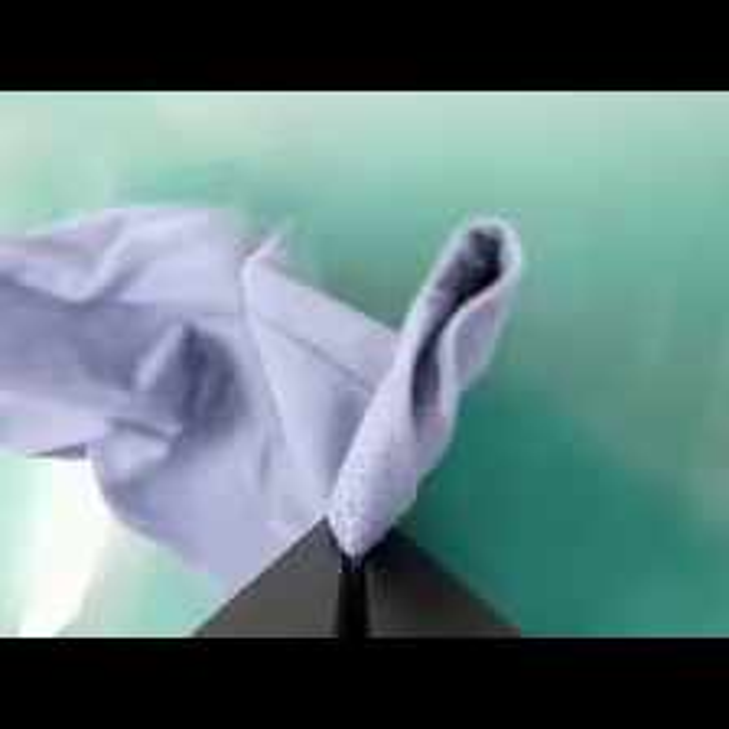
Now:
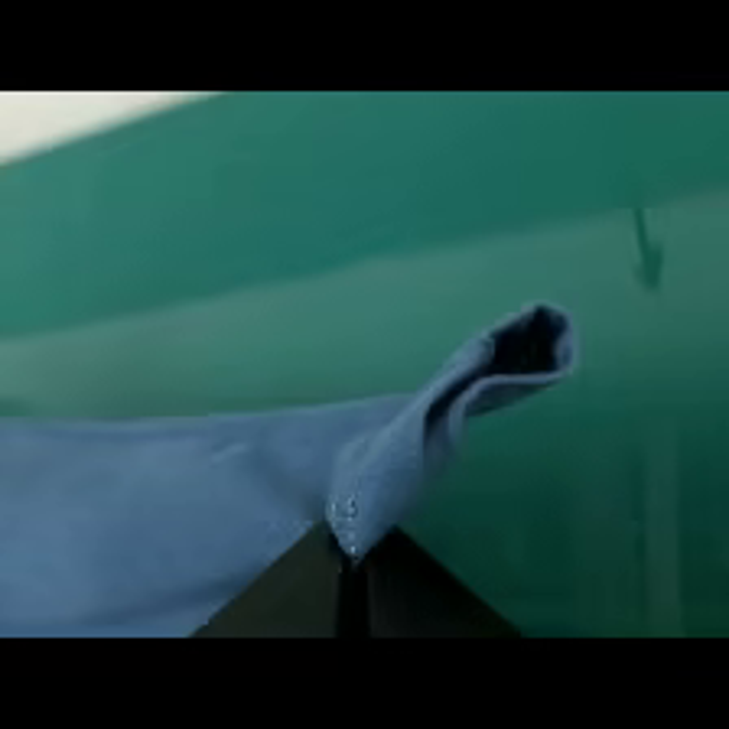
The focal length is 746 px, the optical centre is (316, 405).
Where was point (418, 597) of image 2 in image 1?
on the gripper
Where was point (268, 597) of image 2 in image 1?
on the gripper
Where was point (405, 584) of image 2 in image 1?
on the gripper
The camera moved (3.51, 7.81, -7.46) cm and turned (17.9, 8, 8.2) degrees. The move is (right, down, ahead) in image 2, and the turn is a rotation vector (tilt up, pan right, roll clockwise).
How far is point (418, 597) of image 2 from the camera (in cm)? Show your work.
Same point in image 1: it moves with the camera, so can't triangulate
Estimated depth ~ 14.1 cm
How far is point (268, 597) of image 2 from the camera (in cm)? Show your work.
Same point in image 1: it moves with the camera, so can't triangulate
Estimated depth ~ 14.2 cm
